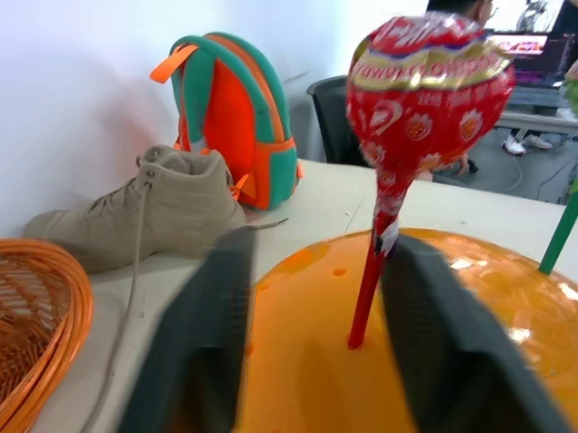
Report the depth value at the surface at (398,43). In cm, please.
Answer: Roughly 8.7 cm
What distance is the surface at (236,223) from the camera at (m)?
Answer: Roughly 0.522 m
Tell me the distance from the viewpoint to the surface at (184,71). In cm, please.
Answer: Roughly 54.1 cm
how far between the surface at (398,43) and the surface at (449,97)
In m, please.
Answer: Roughly 0.019 m
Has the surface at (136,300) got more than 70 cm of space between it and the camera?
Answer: No
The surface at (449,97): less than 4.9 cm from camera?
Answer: No
